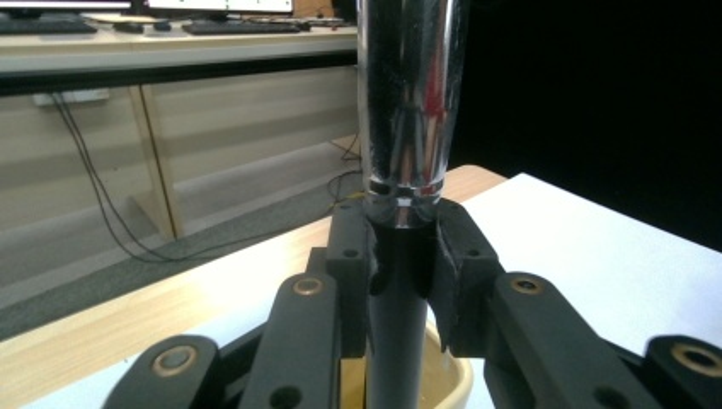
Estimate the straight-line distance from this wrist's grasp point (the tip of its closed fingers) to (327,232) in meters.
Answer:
0.37

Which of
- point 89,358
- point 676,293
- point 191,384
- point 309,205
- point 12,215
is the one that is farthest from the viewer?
point 309,205

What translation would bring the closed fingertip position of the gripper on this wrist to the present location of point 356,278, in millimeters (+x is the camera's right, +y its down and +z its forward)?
(-11, 7, -39)

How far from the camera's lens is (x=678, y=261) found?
1.437ft

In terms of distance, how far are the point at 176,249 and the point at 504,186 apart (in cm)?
132.4

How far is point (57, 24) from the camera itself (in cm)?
108.2

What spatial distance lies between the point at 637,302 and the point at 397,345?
39.6 cm

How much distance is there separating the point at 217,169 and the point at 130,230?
38.2 centimetres

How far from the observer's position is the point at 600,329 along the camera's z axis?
34.1 cm

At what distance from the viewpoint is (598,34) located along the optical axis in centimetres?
81.7

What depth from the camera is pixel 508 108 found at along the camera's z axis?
1.10 m

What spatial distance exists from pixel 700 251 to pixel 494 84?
0.78 m

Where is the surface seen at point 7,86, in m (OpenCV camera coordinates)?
(-0.644, -0.216, 0.669)

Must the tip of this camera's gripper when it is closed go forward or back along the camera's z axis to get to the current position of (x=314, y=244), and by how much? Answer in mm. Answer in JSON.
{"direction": "forward", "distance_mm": 341}

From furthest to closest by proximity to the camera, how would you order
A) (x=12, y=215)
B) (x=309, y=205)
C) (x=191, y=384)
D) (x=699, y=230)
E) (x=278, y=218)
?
(x=309, y=205), (x=278, y=218), (x=12, y=215), (x=699, y=230), (x=191, y=384)

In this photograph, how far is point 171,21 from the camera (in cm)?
142.9

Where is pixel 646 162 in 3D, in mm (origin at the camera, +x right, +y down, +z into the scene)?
(624, -92, 804)

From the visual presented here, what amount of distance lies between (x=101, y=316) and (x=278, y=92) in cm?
128.0

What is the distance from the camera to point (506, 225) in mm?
482

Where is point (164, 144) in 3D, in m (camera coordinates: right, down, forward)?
(-0.682, -0.210, 1.270)

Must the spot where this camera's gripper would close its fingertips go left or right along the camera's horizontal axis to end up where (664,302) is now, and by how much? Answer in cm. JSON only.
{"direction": "right", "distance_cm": 30.3}

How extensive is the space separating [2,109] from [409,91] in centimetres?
130.0

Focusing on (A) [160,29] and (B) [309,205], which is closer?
(A) [160,29]

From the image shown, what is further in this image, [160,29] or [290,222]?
[290,222]

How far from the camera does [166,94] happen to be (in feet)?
3.97

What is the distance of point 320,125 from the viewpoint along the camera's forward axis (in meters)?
1.73

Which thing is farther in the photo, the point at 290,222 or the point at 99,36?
the point at 290,222
